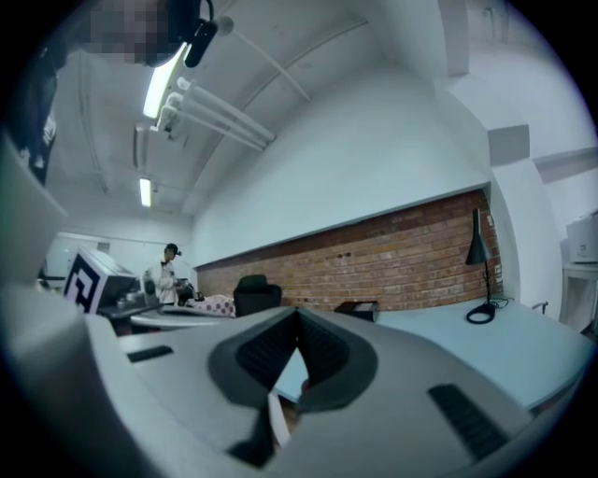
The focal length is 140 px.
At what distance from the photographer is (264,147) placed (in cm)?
163.7

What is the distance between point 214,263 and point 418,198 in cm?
322.4

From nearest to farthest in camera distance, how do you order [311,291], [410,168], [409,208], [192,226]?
[410,168]
[409,208]
[311,291]
[192,226]

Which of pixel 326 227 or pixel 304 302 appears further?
pixel 304 302

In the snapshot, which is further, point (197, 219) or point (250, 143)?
point (197, 219)

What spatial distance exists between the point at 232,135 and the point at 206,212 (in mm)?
2007

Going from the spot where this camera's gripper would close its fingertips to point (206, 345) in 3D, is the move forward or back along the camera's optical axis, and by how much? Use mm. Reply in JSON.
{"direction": "back", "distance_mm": 60}

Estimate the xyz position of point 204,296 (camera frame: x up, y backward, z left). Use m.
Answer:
(-1.477, -2.996, 2.406)

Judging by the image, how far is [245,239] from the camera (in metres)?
1.645

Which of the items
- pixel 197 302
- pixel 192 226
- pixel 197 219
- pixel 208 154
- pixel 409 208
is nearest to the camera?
pixel 409 208

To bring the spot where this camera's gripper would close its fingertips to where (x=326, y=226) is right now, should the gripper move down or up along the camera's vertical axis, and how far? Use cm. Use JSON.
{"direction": "up", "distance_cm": 13.8}

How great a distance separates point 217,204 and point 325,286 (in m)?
2.443

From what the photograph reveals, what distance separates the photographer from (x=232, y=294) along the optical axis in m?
2.032

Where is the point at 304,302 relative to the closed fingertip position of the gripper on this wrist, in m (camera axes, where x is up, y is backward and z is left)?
(-0.534, -1.092, -0.050)

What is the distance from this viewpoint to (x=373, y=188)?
2.668 feet

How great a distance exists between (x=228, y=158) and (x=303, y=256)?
2.140 metres

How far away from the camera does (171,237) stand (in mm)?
3119

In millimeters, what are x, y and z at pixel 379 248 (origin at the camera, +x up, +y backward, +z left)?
(-73, -875, -546)

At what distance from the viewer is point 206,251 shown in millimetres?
2585

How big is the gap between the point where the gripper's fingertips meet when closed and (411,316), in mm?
906

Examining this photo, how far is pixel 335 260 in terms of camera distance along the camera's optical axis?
106.6 cm

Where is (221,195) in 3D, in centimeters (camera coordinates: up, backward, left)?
(78.1, -232.0, 141.9)

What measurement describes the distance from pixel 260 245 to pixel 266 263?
0.254 m

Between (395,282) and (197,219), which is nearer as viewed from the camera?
(395,282)

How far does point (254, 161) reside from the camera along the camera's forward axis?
174.5cm

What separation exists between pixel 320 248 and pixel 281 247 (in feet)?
1.508

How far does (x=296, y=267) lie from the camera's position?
1.296 m
